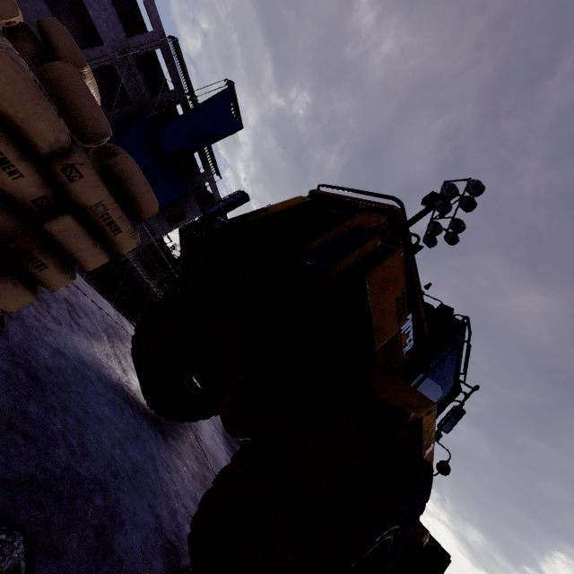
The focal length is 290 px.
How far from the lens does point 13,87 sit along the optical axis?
1087 mm

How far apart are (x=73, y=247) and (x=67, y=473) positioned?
1.36 m

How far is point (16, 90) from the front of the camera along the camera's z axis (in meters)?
1.10

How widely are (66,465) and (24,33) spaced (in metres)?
2.93

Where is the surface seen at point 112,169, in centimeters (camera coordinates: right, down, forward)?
(-95, -64, 157)

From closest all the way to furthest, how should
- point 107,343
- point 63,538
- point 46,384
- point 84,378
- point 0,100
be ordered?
point 0,100, point 63,538, point 46,384, point 84,378, point 107,343

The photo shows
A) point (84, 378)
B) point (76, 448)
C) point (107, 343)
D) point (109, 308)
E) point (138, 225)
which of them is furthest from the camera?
point (138, 225)

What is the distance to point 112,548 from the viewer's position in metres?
1.66

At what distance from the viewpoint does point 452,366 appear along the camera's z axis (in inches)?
193

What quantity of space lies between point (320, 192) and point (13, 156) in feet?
8.50

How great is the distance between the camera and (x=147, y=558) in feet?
6.17

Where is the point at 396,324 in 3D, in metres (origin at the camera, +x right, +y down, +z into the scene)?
(0.98, 0.33, 2.56)

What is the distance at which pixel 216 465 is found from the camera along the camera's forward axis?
16.6ft

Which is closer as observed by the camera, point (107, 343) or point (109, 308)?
point (107, 343)

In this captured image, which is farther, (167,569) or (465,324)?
(465,324)

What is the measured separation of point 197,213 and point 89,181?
35.1m

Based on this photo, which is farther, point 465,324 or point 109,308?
point 109,308

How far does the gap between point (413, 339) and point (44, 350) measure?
12.8 ft

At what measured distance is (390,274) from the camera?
2.20 m

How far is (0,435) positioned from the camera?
1467mm

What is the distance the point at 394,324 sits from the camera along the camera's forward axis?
8.30 feet

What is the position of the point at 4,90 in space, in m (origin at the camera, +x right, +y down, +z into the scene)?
(-1.06, -0.74, 1.08)

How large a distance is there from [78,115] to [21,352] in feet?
5.56
